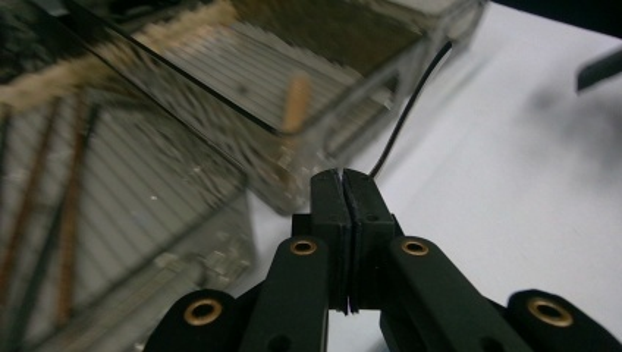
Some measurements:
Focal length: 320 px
Input: Compared with the point at (46, 299), is the point at (509, 211) farther from the camera? Yes or no?
Output: Yes
Input: Compared with the point at (395, 198), is the point at (423, 74) farther from the camera? Yes or no?
Output: Yes
Input: Compared with the point at (396, 119), is the point at (496, 272) farther from the camera? Yes or no?
Output: No
Input: Compute the norm of the vector from the point at (396, 119) to the point at (509, 211). Give it in inches.
Output: 4.5 inches
